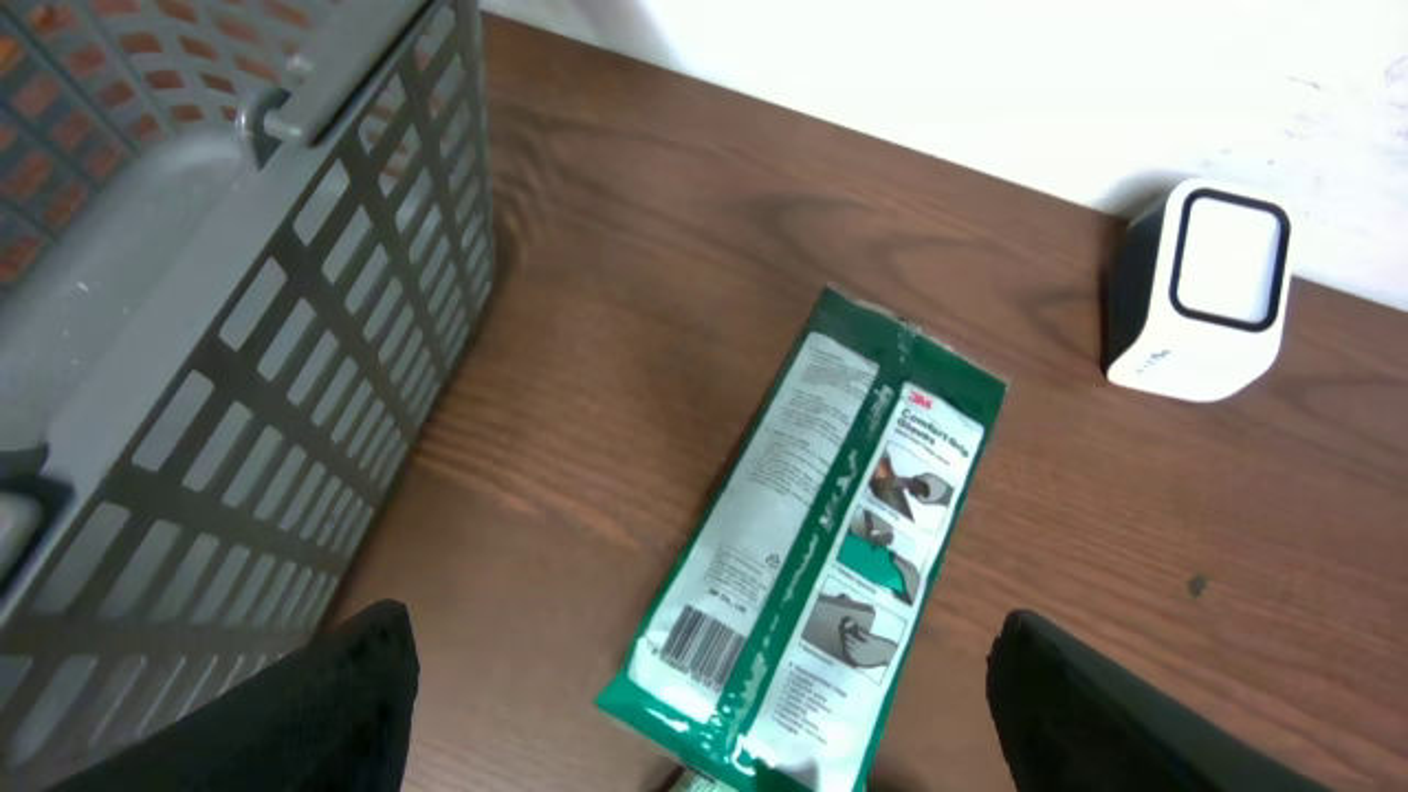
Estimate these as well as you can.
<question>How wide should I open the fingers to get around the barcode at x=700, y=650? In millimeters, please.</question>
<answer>36 millimeters</answer>
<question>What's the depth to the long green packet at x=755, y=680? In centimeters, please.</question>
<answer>36.1 centimeters</answer>
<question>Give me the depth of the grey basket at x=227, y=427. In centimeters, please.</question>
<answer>20.0 centimeters</answer>
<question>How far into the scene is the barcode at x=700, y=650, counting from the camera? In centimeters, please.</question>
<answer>36.3 centimeters</answer>
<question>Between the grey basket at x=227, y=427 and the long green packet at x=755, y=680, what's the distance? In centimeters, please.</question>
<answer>26.4 centimeters</answer>
